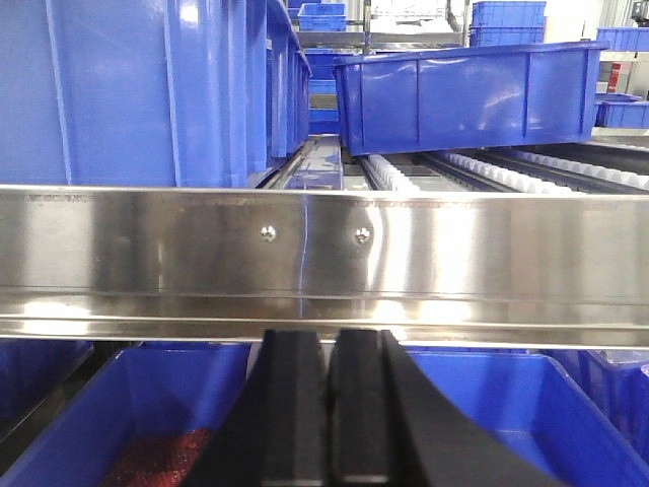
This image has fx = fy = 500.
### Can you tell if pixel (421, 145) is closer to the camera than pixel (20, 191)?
nope

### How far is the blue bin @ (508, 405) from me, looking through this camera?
approx. 968 millimetres

